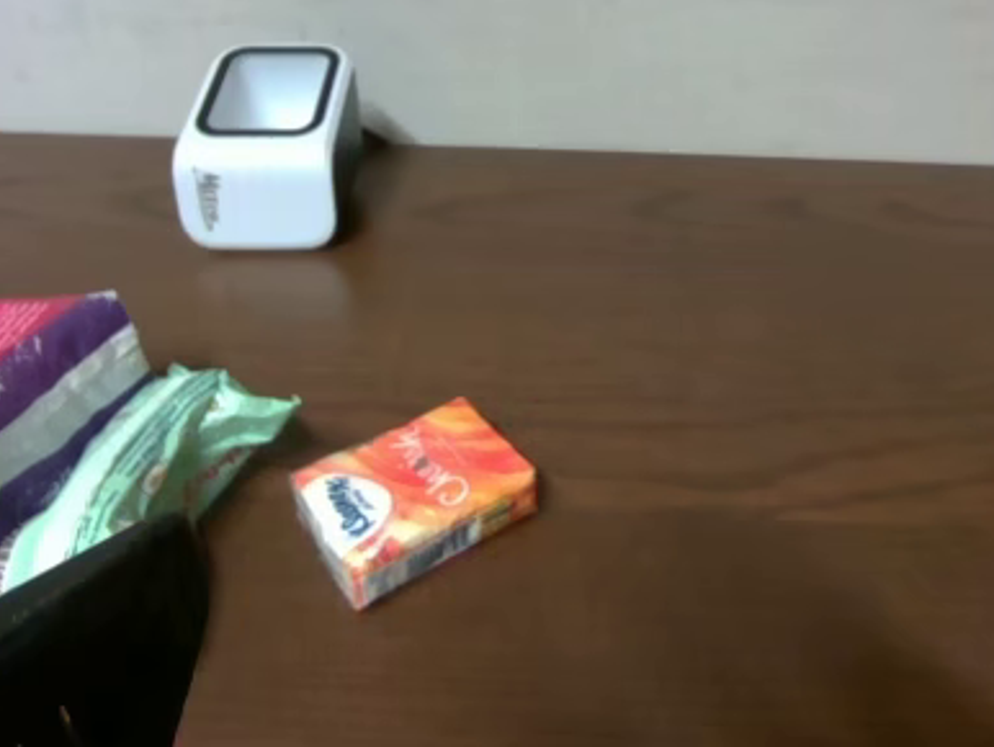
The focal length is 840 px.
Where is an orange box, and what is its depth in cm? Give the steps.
Position in the image: (405, 498)
Edge pixels: (318, 545), (505, 441)
Size in pixels = √((505 − 318)² + (545 − 441)²) = 214 px
Real size ≈ 7.3 cm
Depth = focal length × real size ÷ size in pixels = 840 × 7.3 ÷ 214 = 28.7 cm
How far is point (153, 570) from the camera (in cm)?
8.3
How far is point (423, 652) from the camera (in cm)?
26.4
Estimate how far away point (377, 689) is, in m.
0.254
